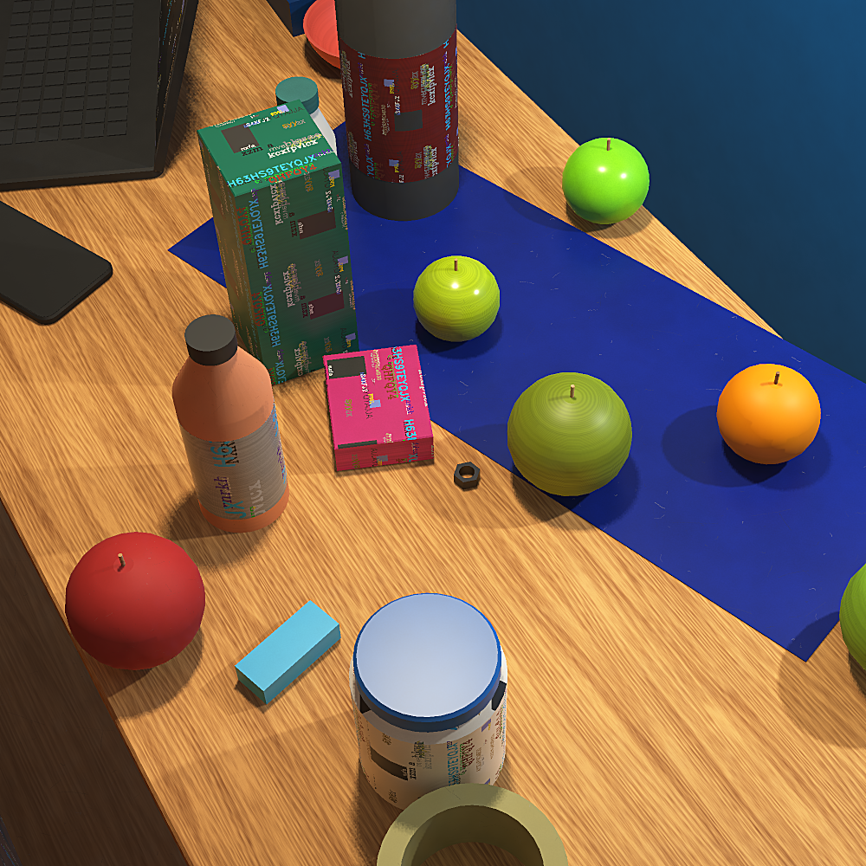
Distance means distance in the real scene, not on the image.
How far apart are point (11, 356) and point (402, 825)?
495 mm

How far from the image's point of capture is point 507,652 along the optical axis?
2.950 ft

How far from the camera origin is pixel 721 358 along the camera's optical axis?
3.445 feet

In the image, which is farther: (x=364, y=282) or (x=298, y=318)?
(x=364, y=282)

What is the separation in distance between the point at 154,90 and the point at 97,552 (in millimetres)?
533

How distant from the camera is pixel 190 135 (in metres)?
1.229

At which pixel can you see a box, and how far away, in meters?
(281, 237), 0.944 meters

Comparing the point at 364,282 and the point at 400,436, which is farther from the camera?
the point at 364,282

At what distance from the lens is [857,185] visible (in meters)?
1.462

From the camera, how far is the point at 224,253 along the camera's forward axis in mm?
1011

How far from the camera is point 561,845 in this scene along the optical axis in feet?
2.520

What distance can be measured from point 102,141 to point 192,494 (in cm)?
37.9

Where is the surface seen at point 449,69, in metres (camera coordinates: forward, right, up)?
(1.066, 0.012, 0.268)

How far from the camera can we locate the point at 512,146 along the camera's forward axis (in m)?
1.208

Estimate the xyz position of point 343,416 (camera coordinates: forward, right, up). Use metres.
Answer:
(0.991, -0.061, 0.011)

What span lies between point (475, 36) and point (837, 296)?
2.465 feet

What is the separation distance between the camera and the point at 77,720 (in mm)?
1793

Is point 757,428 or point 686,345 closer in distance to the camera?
point 757,428
